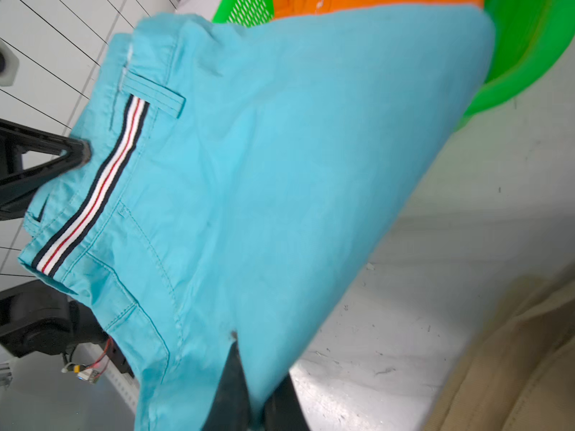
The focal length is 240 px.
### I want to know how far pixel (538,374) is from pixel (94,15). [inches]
34.0 in or so.

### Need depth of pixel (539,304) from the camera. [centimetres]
About 21.0 cm from the camera.

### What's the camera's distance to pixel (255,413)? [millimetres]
Pixel (255,413) sits about 66 mm away.

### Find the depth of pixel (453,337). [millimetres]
I'd estimate 225 mm.

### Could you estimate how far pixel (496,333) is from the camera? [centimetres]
The camera is 21.6 cm from pixel (496,333).

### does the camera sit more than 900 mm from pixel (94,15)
No

